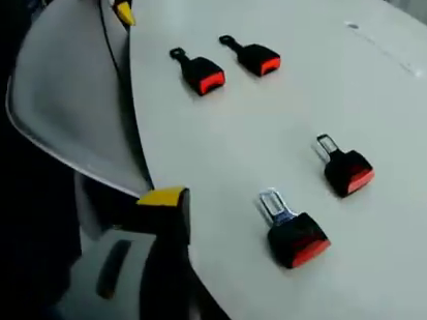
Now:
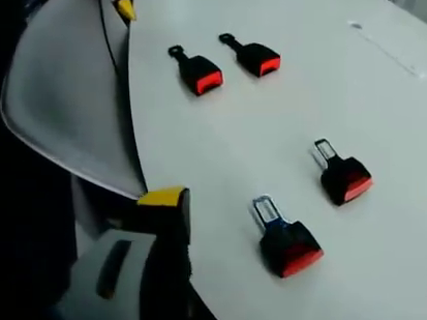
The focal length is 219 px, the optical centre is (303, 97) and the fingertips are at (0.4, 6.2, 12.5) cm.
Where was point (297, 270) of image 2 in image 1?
[305, 260]
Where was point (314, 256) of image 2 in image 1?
[322, 246]
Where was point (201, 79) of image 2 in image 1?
[203, 79]
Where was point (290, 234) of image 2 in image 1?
[296, 226]
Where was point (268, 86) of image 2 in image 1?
[269, 85]
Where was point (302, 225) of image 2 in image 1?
[308, 216]
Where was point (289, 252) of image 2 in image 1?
[297, 243]
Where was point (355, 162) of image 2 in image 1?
[356, 155]
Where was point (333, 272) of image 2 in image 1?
[339, 263]
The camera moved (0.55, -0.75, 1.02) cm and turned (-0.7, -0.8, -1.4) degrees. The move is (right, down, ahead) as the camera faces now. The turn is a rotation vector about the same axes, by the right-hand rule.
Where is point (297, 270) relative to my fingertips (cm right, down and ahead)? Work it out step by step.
Same point in image 1: (305, 260)
Lens distortion: too large to triangulate
Depth by eye ≈ 15.5 cm
Right of the camera ≈ -0.6 cm
Down from the camera ≈ 15.9 cm
Offset = (right, down, depth) - fingertips = (-0.6, 15.9, 15.5) - (0.4, 6.2, 12.5) = (-1.0, 9.7, 3.0) cm
If I closed now, would that point be between the fingertips? no
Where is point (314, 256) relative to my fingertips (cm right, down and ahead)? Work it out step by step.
Same point in image 1: (322, 246)
Lens distortion: too large to triangulate
Depth by eye ≈ 16.2 cm
Right of the camera ≈ 1.0 cm
Down from the camera ≈ 14.5 cm
Offset = (right, down, depth) - fingertips = (1.0, 14.5, 16.2) - (0.4, 6.2, 12.5) = (0.6, 8.3, 3.7) cm
If I closed now, would that point be between the fingertips? no
